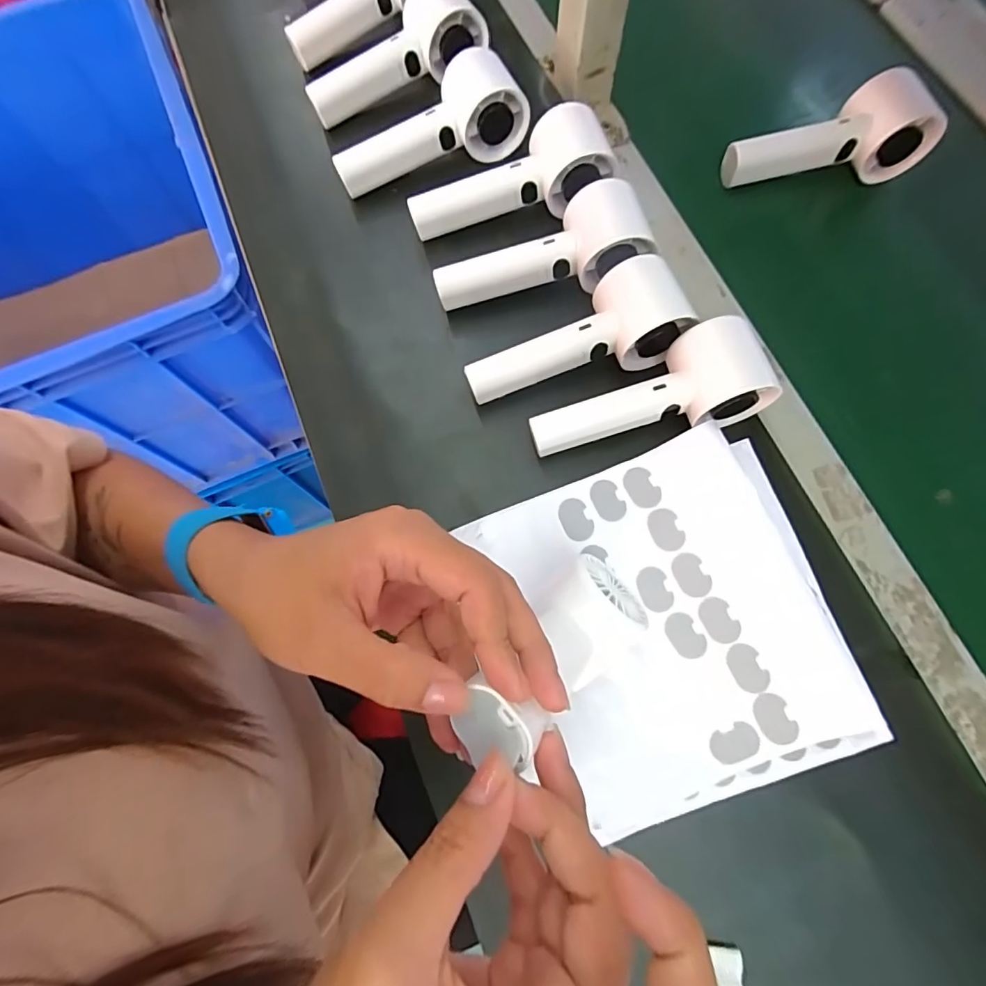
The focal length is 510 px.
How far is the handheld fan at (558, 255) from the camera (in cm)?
37.5
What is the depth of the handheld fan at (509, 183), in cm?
39.4
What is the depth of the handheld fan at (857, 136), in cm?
40.9
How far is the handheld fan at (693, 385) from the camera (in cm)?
33.4
